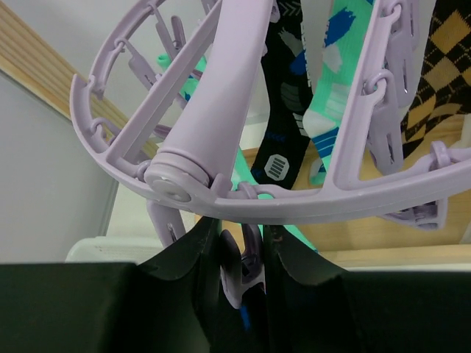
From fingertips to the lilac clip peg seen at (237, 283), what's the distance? About 3.4 cm.
